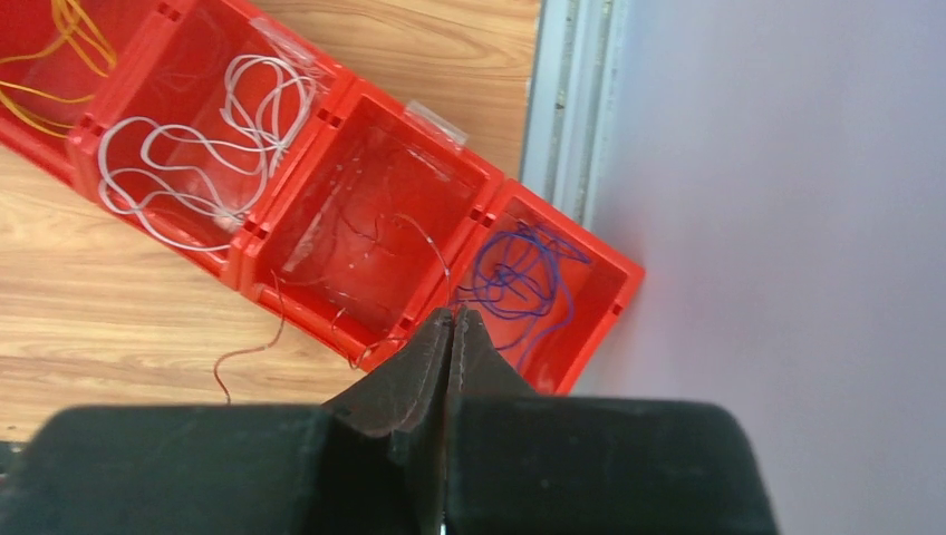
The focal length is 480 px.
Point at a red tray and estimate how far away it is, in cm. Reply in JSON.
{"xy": [385, 177], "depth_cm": 39.5}
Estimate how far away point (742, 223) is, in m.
0.247
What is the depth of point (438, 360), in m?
0.100
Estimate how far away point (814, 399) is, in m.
0.190
